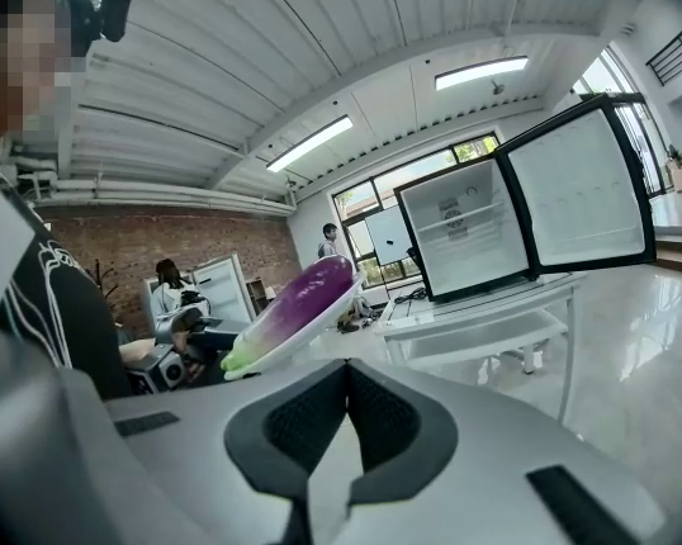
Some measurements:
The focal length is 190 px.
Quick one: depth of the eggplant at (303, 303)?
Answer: Approximately 0.17 metres.
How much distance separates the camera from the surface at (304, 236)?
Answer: Approximately 3.64 metres.
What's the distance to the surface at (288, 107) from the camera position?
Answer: Approximately 1.53 metres.
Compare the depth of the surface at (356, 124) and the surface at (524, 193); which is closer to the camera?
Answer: The surface at (524, 193).
